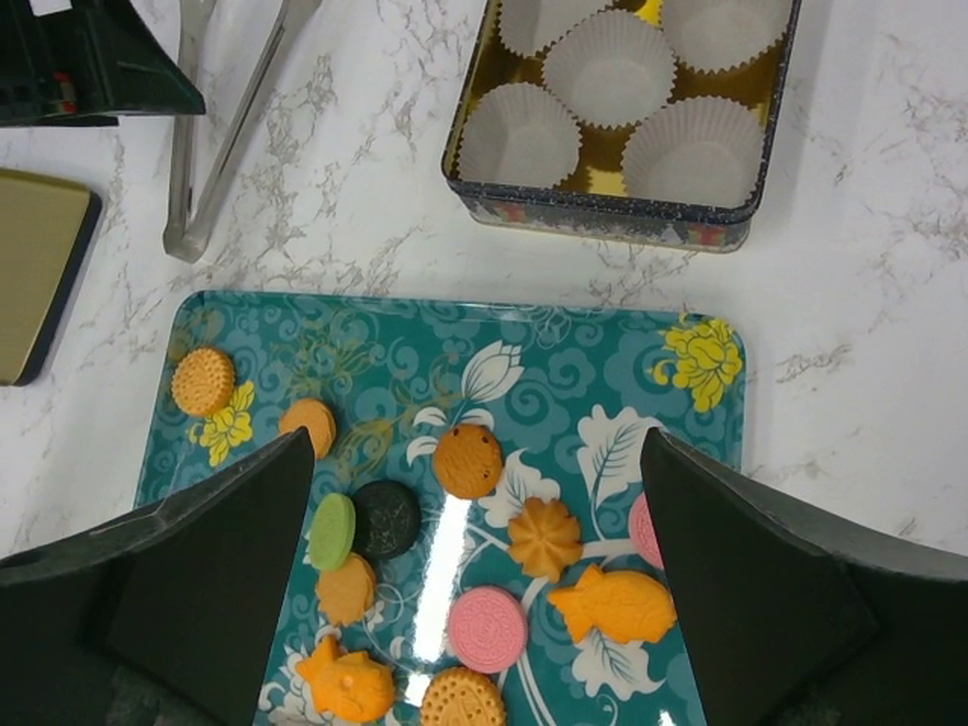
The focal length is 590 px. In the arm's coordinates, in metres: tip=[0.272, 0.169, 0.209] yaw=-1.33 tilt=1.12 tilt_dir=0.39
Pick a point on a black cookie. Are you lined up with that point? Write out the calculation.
Black cookie: pixel (387, 507)
Where the gripper would land if it went straight down: (582, 477)
Error right in the image ≈ -0.112 m
Error up in the image ≈ -0.015 m
Image right, in the arm's axes = (cos(yaw), sin(yaw)) = (cos(-1.33), sin(-1.33)) = (0.238, -0.971)
Image up, in the arm's axes = (-sin(yaw), cos(yaw)) = (0.971, 0.238)
Move = error right × image right + error up × image up = -0.112 × (0.238, -0.971) + (-0.015) × (0.971, 0.238) = (-0.041, 0.105) m
Goal = tip + move = (0.272, 0.169) + (-0.041, 0.105) = (0.231, 0.274) m
Distance to move = √((-0.041)² + 0.105²) = 0.113 m
Lined up (within 0.02 m)? 0.113 ≥ 0.02, so no
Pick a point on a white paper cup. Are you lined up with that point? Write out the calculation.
White paper cup: pixel (610, 68)
Where the gripper would land if it went straight down: (582, 477)
Error right in the image ≈ 0.031 m
Error up in the image ≈ 0.241 m
Image right, in the arm's axes = (cos(yaw), sin(yaw)) = (cos(-1.33), sin(-1.33)) = (0.238, -0.971)
Image up, in the arm's axes = (-sin(yaw), cos(yaw)) = (0.971, 0.238)
Move = error right × image right + error up × image up = 0.031 × (0.238, -0.971) + 0.241 × (0.971, 0.238) = (0.241, 0.027) m
Goal = tip + move = (0.272, 0.169) + (0.241, 0.027) = (0.513, 0.196) m
Distance to move = √(0.241² + 0.027²) = 0.243 m
Lined up (within 0.02 m)? 0.243 ≥ 0.02, so no
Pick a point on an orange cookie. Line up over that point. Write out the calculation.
Orange cookie: pixel (469, 465)
Where the gripper would land if it went straight down: (582, 477)
Error right in the image ≈ -0.064 m
Error up in the image ≈ 0.008 m
Image right, in the arm's axes = (cos(yaw), sin(yaw)) = (cos(-1.33), sin(-1.33)) = (0.238, -0.971)
Image up, in the arm's axes = (-sin(yaw), cos(yaw)) = (0.971, 0.238)
Move = error right × image right + error up × image up = -0.064 × (0.238, -0.971) + 0.008 × (0.971, 0.238) = (-0.007, 0.064) m
Goal = tip + move = (0.272, 0.169) + (-0.007, 0.064) = (0.265, 0.233) m
Distance to move = √((-0.007)² + 0.064²) = 0.064 m
Lined up before moving (within 0.02 m)? 0.064 ≥ 0.02, so no
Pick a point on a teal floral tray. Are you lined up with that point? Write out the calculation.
Teal floral tray: pixel (569, 386)
Where the gripper would land if it went straight down: (582, 477)
Error right in the image ≈ -0.005 m
Error up in the image ≈ 0.052 m
Image right, in the arm's axes = (cos(yaw), sin(yaw)) = (cos(-1.33), sin(-1.33)) = (0.238, -0.971)
Image up, in the arm's axes = (-sin(yaw), cos(yaw)) = (0.971, 0.238)
Move = error right × image right + error up × image up = -0.005 × (0.238, -0.971) + 0.052 × (0.971, 0.238) = (0.049, 0.017) m
Goal = tip + move = (0.272, 0.169) + (0.049, 0.017) = (0.321, 0.186) m
Distance to move = √(0.049² + 0.017²) = 0.052 m
Lined up (within 0.02 m)? 0.052 ≥ 0.02, so no
